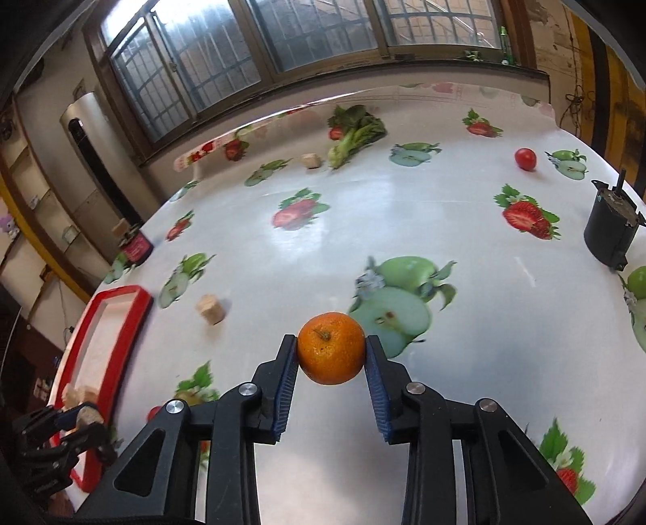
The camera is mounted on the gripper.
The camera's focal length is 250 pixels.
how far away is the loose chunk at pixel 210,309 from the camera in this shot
20.5 centimetres

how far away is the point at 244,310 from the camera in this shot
21.7 centimetres

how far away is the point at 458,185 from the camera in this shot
24.5 centimetres

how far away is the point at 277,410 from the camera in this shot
6.8 centimetres

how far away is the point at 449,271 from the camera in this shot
18.2 centimetres

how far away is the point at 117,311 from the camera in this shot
29.6 centimetres

